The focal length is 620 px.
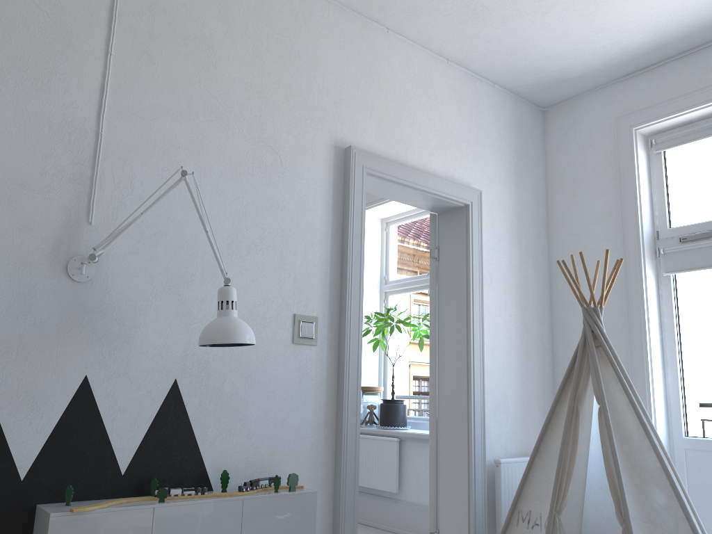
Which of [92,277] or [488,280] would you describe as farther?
[488,280]

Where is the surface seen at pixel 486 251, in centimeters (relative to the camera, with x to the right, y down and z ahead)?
(75, -12, 356)

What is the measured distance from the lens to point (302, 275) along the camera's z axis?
107 inches

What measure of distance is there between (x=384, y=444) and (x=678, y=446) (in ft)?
7.07

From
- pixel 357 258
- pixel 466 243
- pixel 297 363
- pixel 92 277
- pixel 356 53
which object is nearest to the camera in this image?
pixel 92 277

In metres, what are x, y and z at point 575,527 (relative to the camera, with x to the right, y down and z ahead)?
(1.11, 1.30, 3.13)

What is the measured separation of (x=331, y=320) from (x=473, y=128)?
158cm

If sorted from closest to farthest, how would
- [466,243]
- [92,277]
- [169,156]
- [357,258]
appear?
1. [92,277]
2. [169,156]
3. [357,258]
4. [466,243]

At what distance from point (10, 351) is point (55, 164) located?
2.14ft

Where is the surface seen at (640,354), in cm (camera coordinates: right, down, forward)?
(155, 45, 336)

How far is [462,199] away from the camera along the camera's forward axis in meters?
3.42

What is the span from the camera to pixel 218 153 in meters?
2.55

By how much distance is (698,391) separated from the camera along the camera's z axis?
3261 millimetres

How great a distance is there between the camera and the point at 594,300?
290 cm

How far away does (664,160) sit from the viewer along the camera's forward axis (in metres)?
3.59

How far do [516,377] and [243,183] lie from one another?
197cm

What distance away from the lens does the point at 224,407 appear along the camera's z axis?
241 cm

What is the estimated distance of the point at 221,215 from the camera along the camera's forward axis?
2.52 metres

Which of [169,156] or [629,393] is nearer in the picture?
[169,156]

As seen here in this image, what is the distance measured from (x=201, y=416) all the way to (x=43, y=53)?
143cm

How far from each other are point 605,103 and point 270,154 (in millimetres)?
2251

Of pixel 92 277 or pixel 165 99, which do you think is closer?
pixel 92 277

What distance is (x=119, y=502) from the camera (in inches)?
79.3
